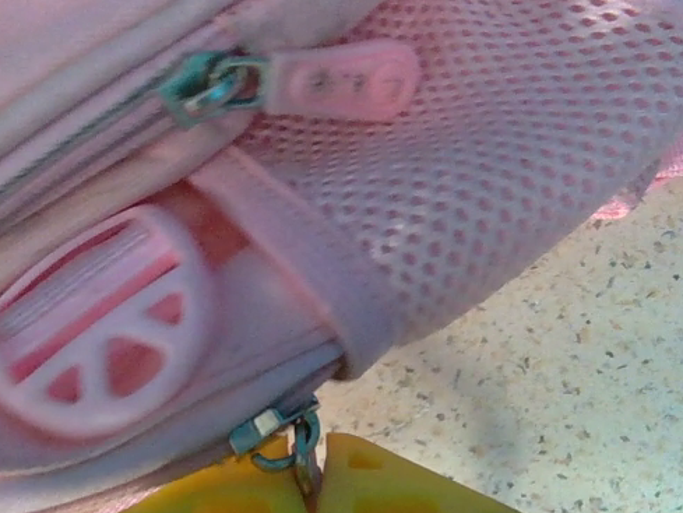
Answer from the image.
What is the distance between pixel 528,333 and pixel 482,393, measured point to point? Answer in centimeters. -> 2.2
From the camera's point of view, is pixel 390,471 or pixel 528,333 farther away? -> pixel 528,333
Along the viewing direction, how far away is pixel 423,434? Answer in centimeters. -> 15.6
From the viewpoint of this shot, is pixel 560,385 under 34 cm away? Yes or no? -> yes
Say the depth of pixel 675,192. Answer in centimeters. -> 16.9
